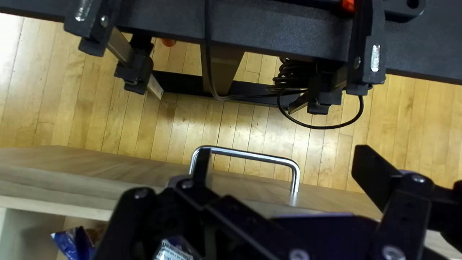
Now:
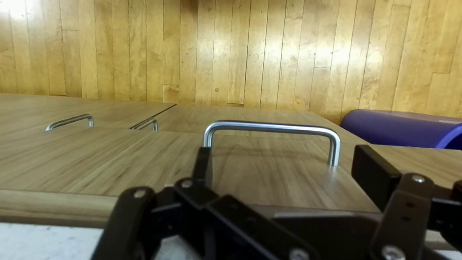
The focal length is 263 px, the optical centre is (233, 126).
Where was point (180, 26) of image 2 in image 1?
[155, 130]
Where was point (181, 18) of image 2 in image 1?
[156, 124]
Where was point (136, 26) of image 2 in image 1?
[113, 126]
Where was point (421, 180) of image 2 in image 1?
on the gripper
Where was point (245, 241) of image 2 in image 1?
on the gripper
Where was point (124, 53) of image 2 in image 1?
[96, 149]
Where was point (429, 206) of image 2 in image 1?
on the gripper
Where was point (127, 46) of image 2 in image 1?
[100, 143]
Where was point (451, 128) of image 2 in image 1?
out of view
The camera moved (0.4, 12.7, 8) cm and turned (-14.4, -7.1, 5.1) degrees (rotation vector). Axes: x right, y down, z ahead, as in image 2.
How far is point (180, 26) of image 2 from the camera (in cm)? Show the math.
Match in image 1: (155, 130)
Lens distortion: small
Corrected for the turn = (155, 130) rotated by (14.4, 7.1, -5.1) degrees = (186, 69)
Parallax in y = 69 - 26 = 43 px
Pixels from centre = 69 - 126 = -57 px
Depth = (focal length * move down - pixels from centre * move ahead) / parallax = (263 * 12.7 - (-57) * 8) / 43 = (3340.1 - (-456)) / 43 = 3796.1 / 43 = 88.3 cm
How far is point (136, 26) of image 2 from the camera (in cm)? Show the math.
Match in image 1: (113, 126)
Lens distortion: small
Corrected for the turn = (113, 126) rotated by (14.4, 7.1, -5.1) degrees = (145, 69)
Parallax in y = 69 - 26 = 43 px
Pixels from centre = 69 - 126 = -57 px
Depth = (focal length * move down - pixels from centre * move ahead) / parallax = (263 * 12.7 - (-57) * 8) / 43 = (3340.1 - (-456)) / 43 = 3796.1 / 43 = 88.3 cm
